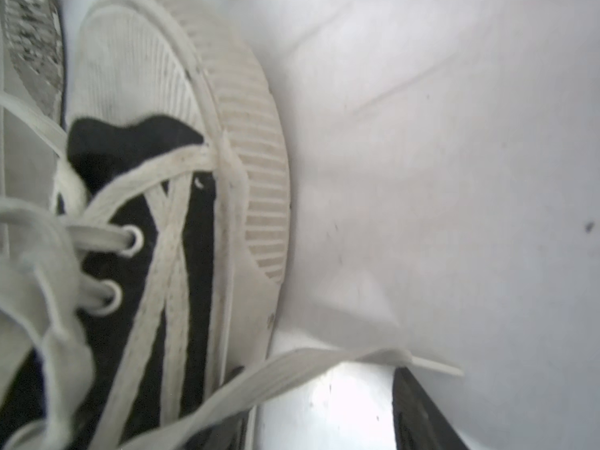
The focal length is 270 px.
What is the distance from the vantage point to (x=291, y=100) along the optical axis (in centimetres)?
10.7

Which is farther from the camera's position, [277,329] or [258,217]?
[277,329]

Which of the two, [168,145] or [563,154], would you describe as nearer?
[563,154]

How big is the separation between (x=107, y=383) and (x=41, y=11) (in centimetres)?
22.3

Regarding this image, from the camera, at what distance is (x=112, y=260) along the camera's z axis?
86mm

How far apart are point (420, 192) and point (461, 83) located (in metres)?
0.033

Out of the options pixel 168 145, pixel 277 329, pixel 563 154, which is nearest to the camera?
pixel 563 154

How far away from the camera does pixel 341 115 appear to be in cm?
9.7

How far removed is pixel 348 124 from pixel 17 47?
204 mm

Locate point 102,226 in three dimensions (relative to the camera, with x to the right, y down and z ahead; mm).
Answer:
(-58, 0, 85)

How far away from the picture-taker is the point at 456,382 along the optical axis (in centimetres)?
8.4

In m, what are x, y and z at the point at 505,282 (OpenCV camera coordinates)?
(0.062, 0.016, 0.076)

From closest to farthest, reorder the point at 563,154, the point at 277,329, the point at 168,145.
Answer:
the point at 563,154 → the point at 168,145 → the point at 277,329

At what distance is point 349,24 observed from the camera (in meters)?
0.094

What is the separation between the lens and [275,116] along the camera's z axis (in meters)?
0.100

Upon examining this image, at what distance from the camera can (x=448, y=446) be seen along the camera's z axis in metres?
0.058

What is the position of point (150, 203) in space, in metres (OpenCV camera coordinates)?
(-0.045, -0.006, 0.086)

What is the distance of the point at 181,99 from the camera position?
0.087 meters

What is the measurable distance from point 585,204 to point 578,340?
0.035 meters

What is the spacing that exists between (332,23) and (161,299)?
0.342 ft

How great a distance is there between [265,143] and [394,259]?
0.059 meters

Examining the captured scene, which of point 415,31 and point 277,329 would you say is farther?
point 277,329

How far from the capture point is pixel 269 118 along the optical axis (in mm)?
98
